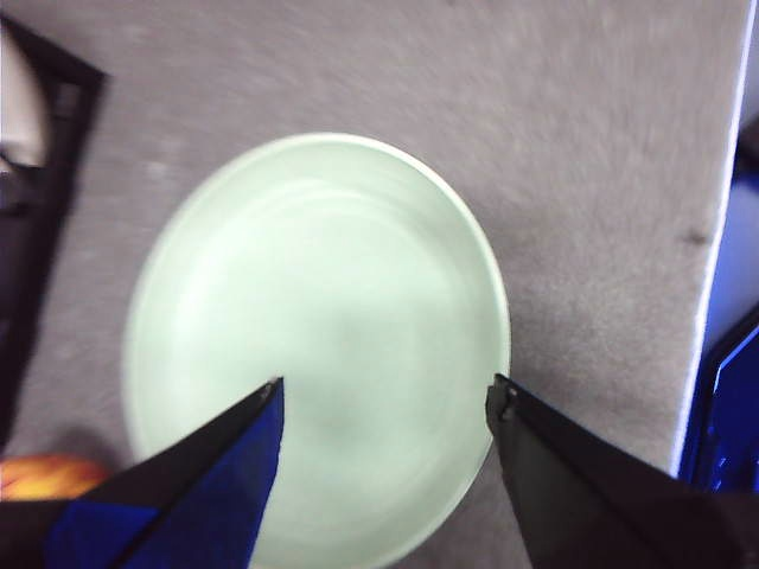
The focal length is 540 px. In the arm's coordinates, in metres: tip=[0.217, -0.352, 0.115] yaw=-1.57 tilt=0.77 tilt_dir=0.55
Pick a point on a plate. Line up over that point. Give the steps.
Plate: at (321, 344)
Where the gripper would land: (503, 412)
Error right in the picture ≈ -0.085 m
Error up in the picture ≈ 0.035 m
Picture right, in the arm's axes = (cos(yaw), sin(yaw)) = (cos(-1.57), sin(-1.57)) = (0.001, -1.000)
Picture up, in the arm's axes = (-sin(yaw), cos(yaw)) = (1.000, 0.001)
Move = error right × picture right + error up × picture up = -0.085 × (0.001, -1.000) + 0.035 × (1.000, 0.001) = (0.035, 0.085) m
Target = tip + move = (0.217, -0.352) + (0.035, 0.085) = (0.252, -0.267) m
Length of the move = √(0.035² + 0.085²) = 0.092 m
Lined up to begin with (within 0.02 m)? 0.092 ≥ 0.02, so no
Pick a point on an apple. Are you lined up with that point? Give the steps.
Apple: at (48, 478)
Where the gripper would land: (503, 412)
Error right in the picture ≈ -0.215 m
Error up in the picture ≈ -0.027 m
Picture right, in the arm's axes = (cos(yaw), sin(yaw)) = (cos(-1.57), sin(-1.57)) = (0.001, -1.000)
Picture up, in the arm's axes = (-sin(yaw), cos(yaw)) = (1.000, 0.001)
Move = error right × picture right + error up × picture up = -0.215 × (0.001, -1.000) + (-0.027) × (1.000, 0.001) = (-0.027, 0.215) m
Target = tip + move = (0.217, -0.352) + (-0.027, 0.215) = (0.190, -0.137) m
Length of the move = √((-0.027)² + 0.215²) = 0.217 m
Lined up (within 0.02 m)? 0.217 ≥ 0.02, so no
